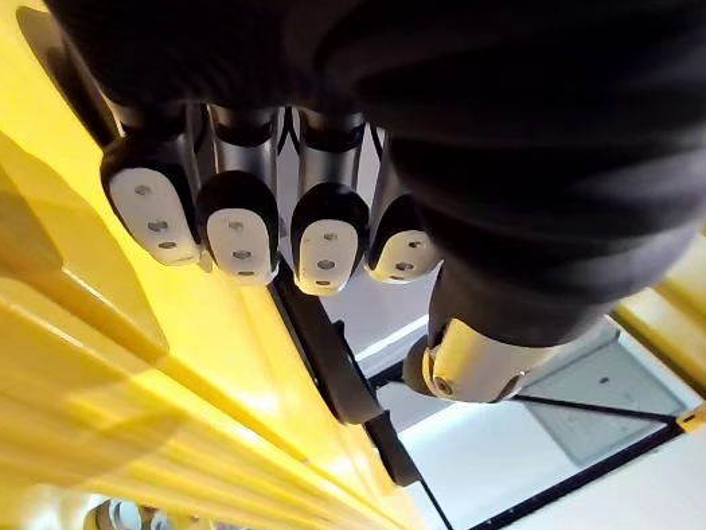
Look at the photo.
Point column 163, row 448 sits 97 mm from the camera.
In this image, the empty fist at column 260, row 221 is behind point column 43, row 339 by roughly 42 mm.
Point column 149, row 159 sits 87 mm from the camera.
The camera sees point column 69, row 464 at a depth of 84 mm.
